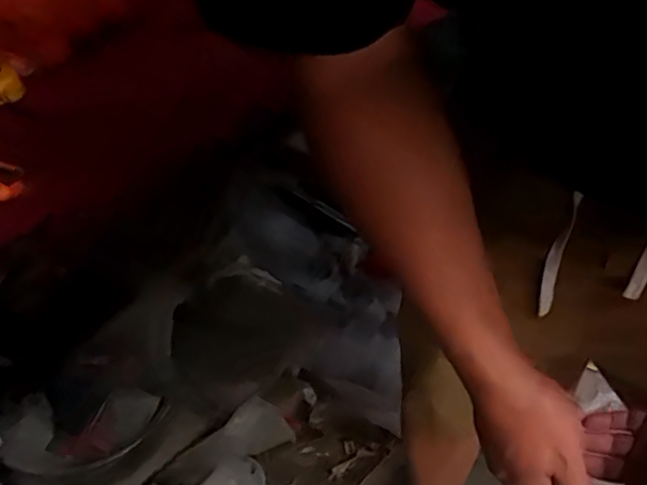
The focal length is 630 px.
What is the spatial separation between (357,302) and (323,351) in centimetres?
15.8

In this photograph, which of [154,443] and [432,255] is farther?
[154,443]

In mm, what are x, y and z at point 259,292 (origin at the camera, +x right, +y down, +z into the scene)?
(-136, 112, 1376)

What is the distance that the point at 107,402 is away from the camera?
95.1cm

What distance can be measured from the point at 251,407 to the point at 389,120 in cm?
74.1

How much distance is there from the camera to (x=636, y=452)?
0.51m

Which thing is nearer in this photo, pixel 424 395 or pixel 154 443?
pixel 424 395

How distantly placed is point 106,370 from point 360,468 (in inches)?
21.25

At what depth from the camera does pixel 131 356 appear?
1.00 meters

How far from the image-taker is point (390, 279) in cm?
150.5

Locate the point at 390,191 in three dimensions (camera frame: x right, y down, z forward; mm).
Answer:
(47, -33, 431)

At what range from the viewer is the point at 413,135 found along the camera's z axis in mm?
433

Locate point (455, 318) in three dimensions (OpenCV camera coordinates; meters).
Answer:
(0.093, 0.055, 0.434)

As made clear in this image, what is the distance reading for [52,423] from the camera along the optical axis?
94.4 cm

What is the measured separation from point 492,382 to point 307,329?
96.7cm

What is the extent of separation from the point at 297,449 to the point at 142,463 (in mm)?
310

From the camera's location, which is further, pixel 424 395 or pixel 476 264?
pixel 424 395

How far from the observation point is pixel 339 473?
122.7cm

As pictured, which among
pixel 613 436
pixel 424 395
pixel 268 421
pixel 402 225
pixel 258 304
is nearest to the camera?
pixel 402 225

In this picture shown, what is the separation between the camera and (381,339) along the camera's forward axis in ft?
4.65

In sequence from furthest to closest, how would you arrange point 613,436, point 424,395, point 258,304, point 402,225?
point 258,304 > point 424,395 > point 613,436 > point 402,225

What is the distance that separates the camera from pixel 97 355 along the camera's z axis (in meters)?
1.04

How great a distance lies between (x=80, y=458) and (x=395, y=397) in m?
0.66
